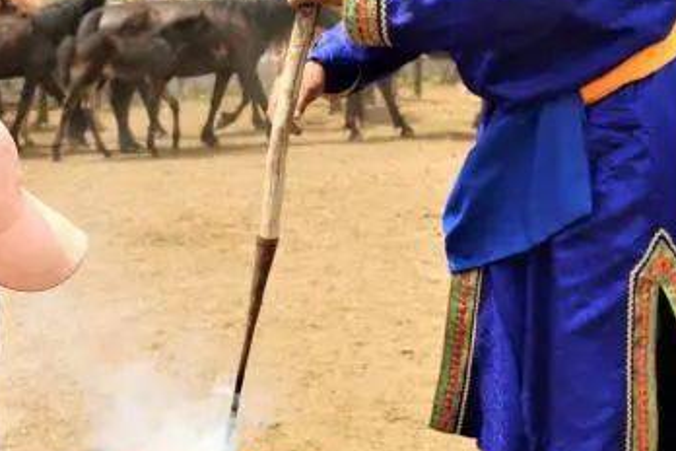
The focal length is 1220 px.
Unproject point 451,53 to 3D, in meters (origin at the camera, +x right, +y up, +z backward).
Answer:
(0.28, 0.42, -3.03)

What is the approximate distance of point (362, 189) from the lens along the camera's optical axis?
10.8 m

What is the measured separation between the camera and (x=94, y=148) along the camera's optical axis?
15747 millimetres

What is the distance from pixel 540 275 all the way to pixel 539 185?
234mm

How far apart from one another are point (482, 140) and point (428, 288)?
3705mm

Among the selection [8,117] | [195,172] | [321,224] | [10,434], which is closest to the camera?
[10,434]

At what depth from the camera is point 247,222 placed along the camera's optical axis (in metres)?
9.04

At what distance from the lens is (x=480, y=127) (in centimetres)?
330

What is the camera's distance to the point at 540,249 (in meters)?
3.12

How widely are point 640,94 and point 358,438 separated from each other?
6.05 ft

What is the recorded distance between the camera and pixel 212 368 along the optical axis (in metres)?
5.15

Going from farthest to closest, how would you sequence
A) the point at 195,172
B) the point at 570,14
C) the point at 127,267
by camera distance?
the point at 195,172 > the point at 127,267 > the point at 570,14

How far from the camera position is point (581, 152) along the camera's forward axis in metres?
3.03

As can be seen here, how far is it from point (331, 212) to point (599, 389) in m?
6.49

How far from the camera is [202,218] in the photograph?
928cm

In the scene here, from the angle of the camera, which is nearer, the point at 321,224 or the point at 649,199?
the point at 649,199

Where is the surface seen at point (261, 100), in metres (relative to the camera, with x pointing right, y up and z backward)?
(-1.02, 1.65, -16.06)

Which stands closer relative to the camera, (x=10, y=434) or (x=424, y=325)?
(x=10, y=434)

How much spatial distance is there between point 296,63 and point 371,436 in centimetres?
190

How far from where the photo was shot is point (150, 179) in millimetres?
12026

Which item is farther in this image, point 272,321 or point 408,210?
point 408,210

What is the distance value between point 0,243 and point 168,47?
1400 centimetres

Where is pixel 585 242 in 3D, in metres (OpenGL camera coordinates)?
(0.60, -0.04, -3.04)
